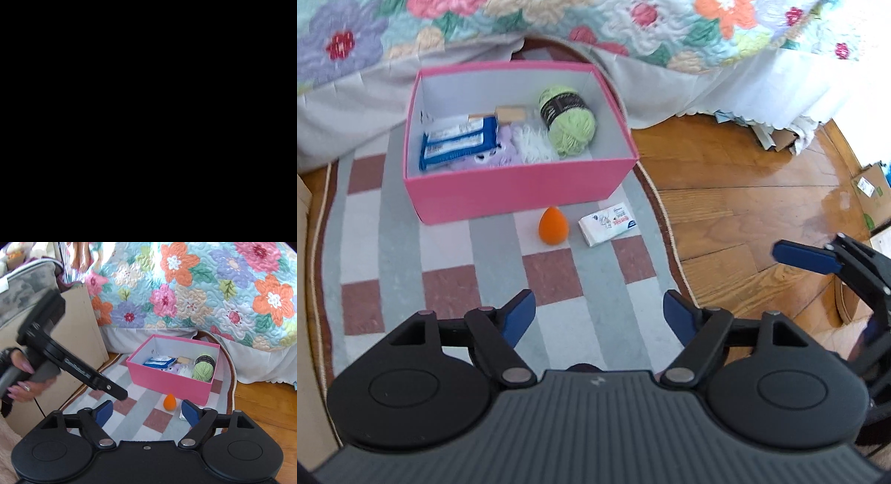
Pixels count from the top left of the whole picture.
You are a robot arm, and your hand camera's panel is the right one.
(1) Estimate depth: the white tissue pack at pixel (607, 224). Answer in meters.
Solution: The depth is 0.403 m.
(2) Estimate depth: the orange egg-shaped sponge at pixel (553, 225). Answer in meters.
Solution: The depth is 0.355 m.
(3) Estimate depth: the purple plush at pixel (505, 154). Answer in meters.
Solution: The depth is 0.368 m.
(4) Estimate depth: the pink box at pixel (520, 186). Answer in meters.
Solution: The depth is 0.326 m.
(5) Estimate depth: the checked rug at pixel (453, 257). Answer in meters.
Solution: The depth is 0.327 m.
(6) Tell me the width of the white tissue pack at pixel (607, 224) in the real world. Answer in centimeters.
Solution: 4.4 cm or so.
